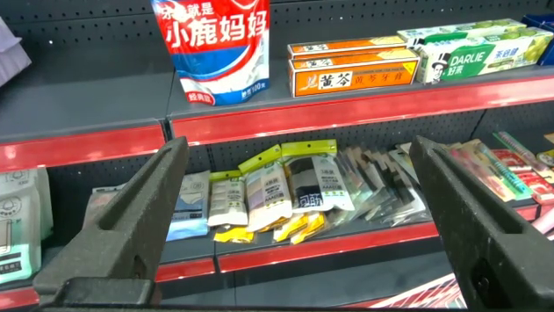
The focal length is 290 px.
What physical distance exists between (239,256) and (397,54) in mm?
554

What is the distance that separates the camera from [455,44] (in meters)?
0.427

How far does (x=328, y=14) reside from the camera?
61.8 cm

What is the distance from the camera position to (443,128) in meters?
0.975

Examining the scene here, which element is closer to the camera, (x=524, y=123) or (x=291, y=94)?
(x=291, y=94)

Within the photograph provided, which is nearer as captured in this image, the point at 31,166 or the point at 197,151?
the point at 31,166

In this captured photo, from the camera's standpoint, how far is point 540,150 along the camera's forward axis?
1008 mm

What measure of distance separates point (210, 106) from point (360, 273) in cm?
100.2

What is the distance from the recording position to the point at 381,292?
1.101m

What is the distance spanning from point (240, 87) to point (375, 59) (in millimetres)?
195

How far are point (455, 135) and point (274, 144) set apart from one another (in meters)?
0.647

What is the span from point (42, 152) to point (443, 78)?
586 millimetres

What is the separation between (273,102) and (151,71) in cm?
24.6

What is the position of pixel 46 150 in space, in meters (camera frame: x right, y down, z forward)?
(-0.305, -0.007, 0.379)

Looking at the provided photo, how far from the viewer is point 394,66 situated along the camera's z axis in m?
0.417

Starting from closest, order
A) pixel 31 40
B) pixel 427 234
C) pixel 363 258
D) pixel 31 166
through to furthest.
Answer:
pixel 31 166 < pixel 31 40 < pixel 427 234 < pixel 363 258

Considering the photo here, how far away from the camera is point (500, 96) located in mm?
470

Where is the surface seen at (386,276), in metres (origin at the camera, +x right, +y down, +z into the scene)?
(0.432, 0.474, 1.139)

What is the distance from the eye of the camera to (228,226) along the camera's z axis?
733mm

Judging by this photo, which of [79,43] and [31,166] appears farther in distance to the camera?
[79,43]

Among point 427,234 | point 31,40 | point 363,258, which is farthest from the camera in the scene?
point 363,258

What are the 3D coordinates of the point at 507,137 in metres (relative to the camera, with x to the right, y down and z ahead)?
(0.813, -0.065, 1.022)

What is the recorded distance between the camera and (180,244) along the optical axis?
28.11 inches
